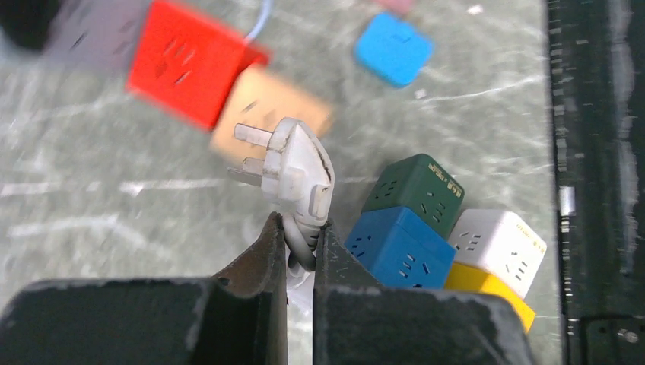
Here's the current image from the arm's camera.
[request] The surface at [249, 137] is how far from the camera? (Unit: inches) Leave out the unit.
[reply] 5.0
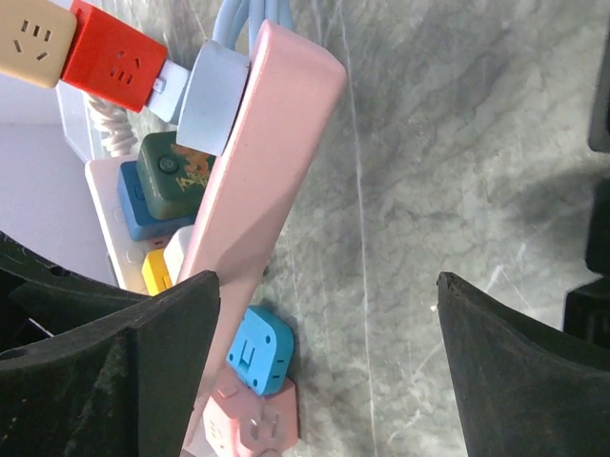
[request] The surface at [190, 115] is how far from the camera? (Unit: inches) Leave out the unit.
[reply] 5.0
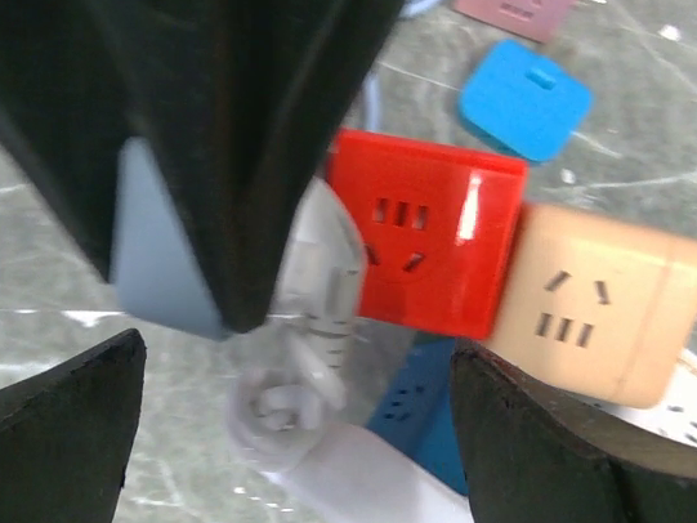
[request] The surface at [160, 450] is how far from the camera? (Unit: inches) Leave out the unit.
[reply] 12.4
